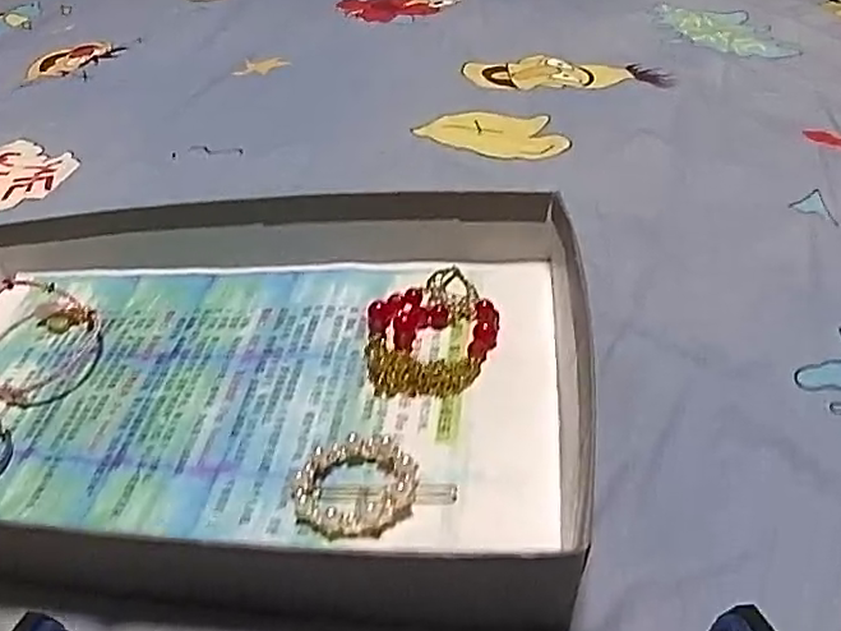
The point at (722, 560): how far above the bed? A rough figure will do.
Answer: 0 cm.
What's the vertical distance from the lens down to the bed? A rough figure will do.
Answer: 19 cm.
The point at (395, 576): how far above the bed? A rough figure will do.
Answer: 3 cm.
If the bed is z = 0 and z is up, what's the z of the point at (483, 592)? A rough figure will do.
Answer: 2 cm.
